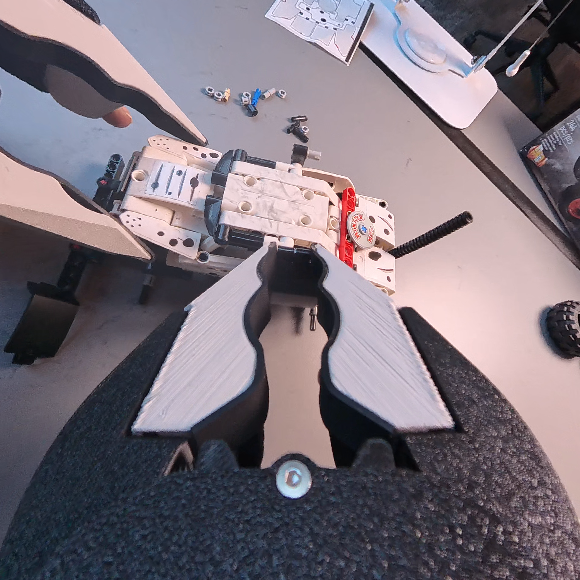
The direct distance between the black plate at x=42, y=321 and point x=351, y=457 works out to 20.9 centimeters.
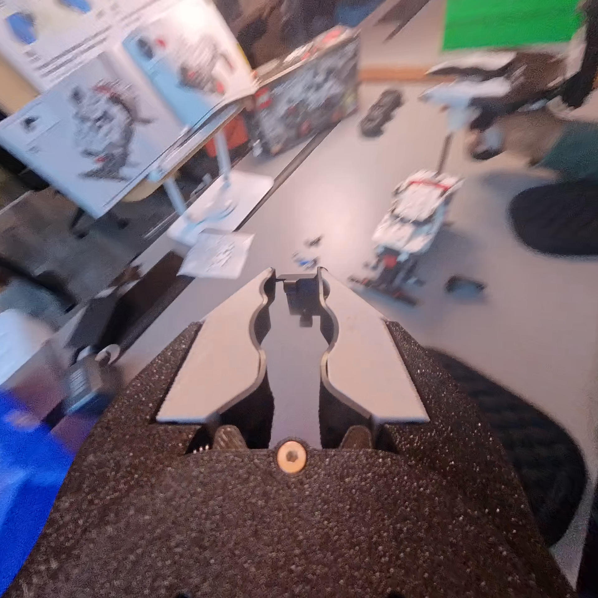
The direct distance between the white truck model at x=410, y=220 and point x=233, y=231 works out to 34.9 centimeters.
